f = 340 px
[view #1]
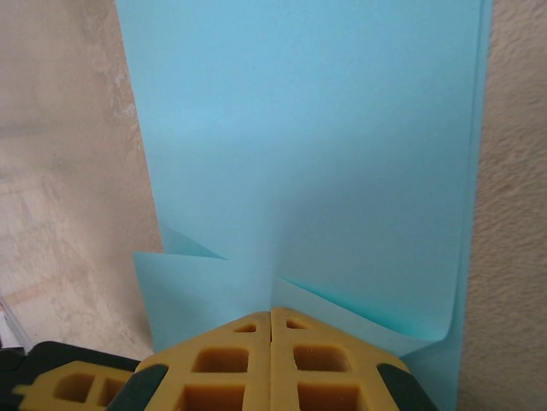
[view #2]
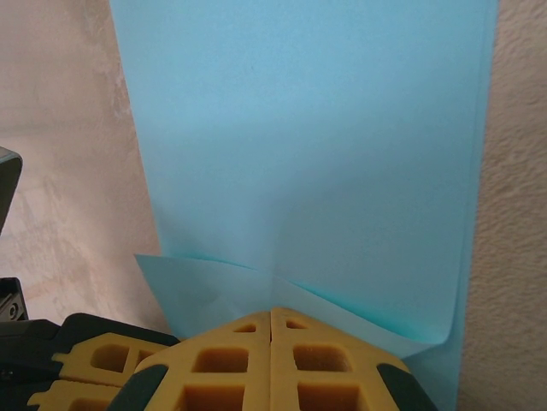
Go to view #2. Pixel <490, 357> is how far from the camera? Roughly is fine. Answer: about 2 inches
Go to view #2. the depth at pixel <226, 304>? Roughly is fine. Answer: about 4 inches
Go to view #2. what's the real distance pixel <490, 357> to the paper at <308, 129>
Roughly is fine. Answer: about 2 inches
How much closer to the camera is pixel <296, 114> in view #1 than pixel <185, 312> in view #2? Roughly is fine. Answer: 2 inches
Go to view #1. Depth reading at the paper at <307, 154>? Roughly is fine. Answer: about 3 inches
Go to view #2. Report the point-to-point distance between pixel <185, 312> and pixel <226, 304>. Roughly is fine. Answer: about 1 inch
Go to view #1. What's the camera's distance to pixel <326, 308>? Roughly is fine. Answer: about 3 inches
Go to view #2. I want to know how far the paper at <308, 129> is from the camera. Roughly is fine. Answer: about 3 inches
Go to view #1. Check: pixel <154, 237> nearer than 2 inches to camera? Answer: no
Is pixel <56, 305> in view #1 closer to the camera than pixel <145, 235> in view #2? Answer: no
